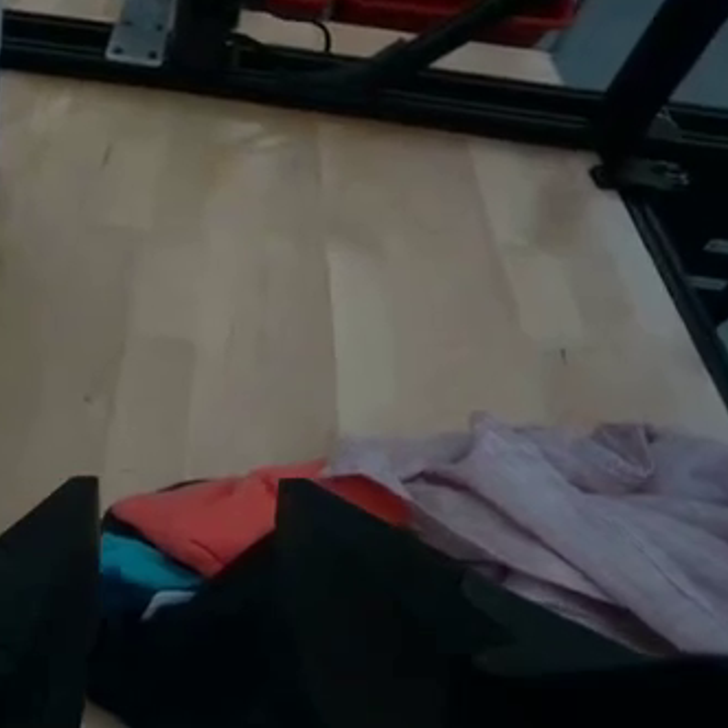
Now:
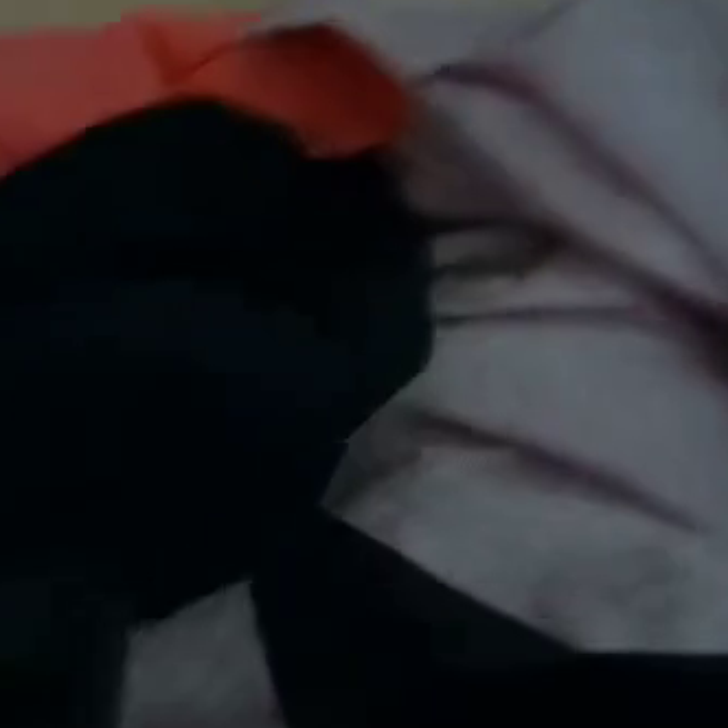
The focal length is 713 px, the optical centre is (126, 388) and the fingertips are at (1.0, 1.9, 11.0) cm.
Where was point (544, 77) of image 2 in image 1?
[474, 481]
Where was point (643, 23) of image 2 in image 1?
[513, 450]
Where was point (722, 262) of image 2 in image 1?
[588, 575]
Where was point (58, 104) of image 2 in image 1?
[236, 528]
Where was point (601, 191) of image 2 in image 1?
[519, 541]
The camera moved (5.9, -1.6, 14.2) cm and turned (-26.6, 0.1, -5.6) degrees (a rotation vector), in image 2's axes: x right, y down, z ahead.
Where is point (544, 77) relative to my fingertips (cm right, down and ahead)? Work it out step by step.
In image 1: (474, 481)
Lens distortion: small
With the camera's turn undone = (474, 481) rotated by (26.6, -0.1, 5.6) degrees = (491, 177)
Disparity in y = 177 − 77 = 100 px
Pixels from centre = 177 − 388 = -211 px
Depth = (focal length × move down − pixels from centre × move ahead) ÷ disparity = (713 × (-1.6) − (-211) × 14.2) ÷ 100 = (-1140.8 − (-2996.2)) ÷ 100 = 1855.4 ÷ 100 = 18.6 cm
Right of the camera ≈ 11.1 cm
Down from the camera ≈ -8.2 cm
Offset = (right, down, depth) − fingertips = (11.1, -8.2, 18.6) − (1.0, 1.9, 11.0) = (10.1, -10.1, 7.6) cm
Between the fingers? no
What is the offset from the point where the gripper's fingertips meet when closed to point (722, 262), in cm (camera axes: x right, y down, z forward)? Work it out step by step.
In image 1: (588, 575)
Lens distortion: small
With the camera's turn undone = (588, 575) rotated by (26.6, -0.1, 5.6) degrees = (571, 282)
Disparity in x = 571 − 722 = -151 px
Pixels from centre = 571 − 126 = 445 px
Depth = (focal length × move right − pixels from centre × move ahead) ÷ disparity = (713 × 5.9 − 445 × 14.2) ÷ (-151) = (4206.7 − 6319) ÷ (-151) = -2112.3 ÷ (-151) = 14.0 cm
Right of the camera ≈ 11.9 cm
Down from the camera ≈ -2.5 cm
Offset = (right, down, depth) − fingertips = (11.9, -2.5, 14.0) − (1.0, 1.9, 11.0) = (10.9, -4.4, 3.0) cm
Between the fingers? no
